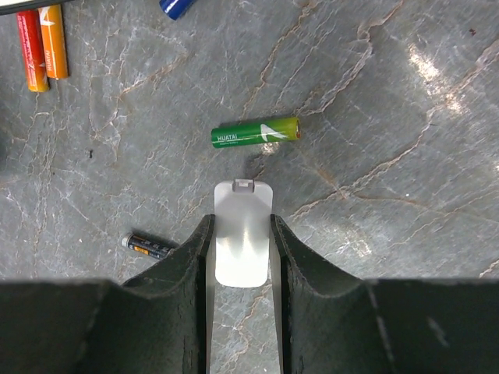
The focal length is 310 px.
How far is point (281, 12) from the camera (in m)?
0.129
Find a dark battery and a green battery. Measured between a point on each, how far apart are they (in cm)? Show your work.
Dark battery: at (148, 247), depth ≈ 19.2 cm
Green battery: at (284, 128), depth ≈ 13.7 cm
Difference across the image ≈ 10.2 cm
Depth difference = 19.2 − 13.7 = 5.5 cm
Total distance = √(difference across the image² + depth difference²) = √(10.2² + 5.5²) = 11.6 cm
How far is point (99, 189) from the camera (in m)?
0.200
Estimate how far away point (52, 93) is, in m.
0.184
